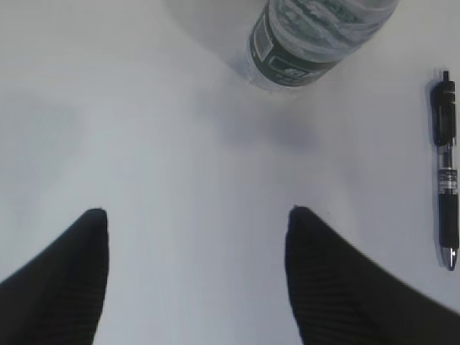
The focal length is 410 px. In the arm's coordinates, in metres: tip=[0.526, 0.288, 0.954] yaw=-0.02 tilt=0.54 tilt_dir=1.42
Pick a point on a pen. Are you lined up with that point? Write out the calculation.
Pen: pixel (444, 106)
Going straight down, the gripper lands at: (174, 213)
Offset right in the image ≈ 0.192 m
Offset up in the image ≈ 0.078 m
Image right, in the arm's axes = (cos(yaw), sin(yaw)) = (cos(-0.02), sin(-0.02)) = (1.000, -0.020)
Image up, in the arm's axes = (-sin(yaw), cos(yaw)) = (0.020, 1.000)
Move = offset right * image right + offset up * image up = 0.192 * (1.000, -0.020) + 0.078 * (0.020, 1.000) = (0.194, 0.074) m
Target = tip + move = (0.526, 0.288) + (0.194, 0.074) = (0.720, 0.362) m
Length of the move = sqrt(0.194^2 + 0.074^2) = 0.208 m
Lined up (within 0.02 m)? 0.208 >= 0.02, so no
